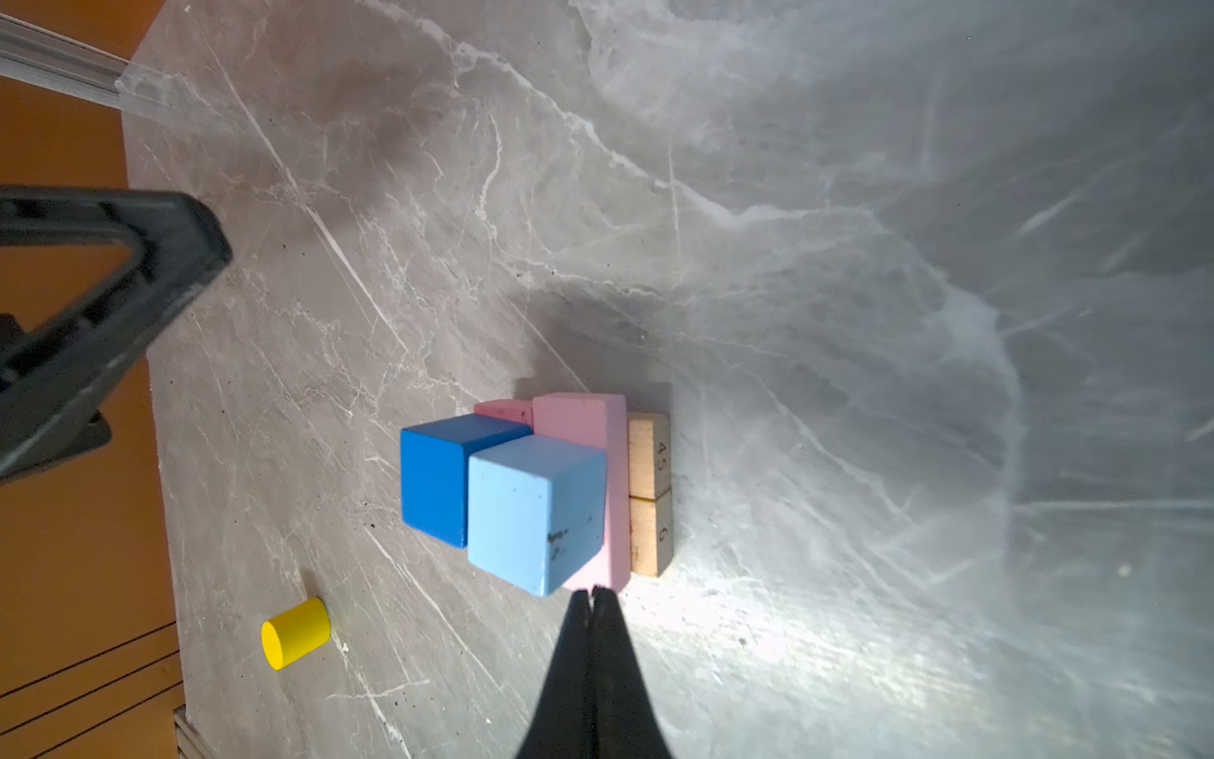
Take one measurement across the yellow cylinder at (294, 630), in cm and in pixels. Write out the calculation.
Real size ≈ 3.1 cm
Edges: (284, 612), (307, 654)
Size in pixels = √((307 - 284)² + (654 - 612)²) = 48 px
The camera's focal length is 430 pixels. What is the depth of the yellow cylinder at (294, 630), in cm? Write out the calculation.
Distance = focal length × real size / size in pixels = 430 × 3.1 / 48 = 27.8 cm
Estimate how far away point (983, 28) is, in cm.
10.1
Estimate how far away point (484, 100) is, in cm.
18.8
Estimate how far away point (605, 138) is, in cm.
15.7
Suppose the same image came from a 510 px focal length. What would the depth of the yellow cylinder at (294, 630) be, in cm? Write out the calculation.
Distance = focal length × real size / size in pixels = 510 × 3.1 / 48 = 32.9 cm
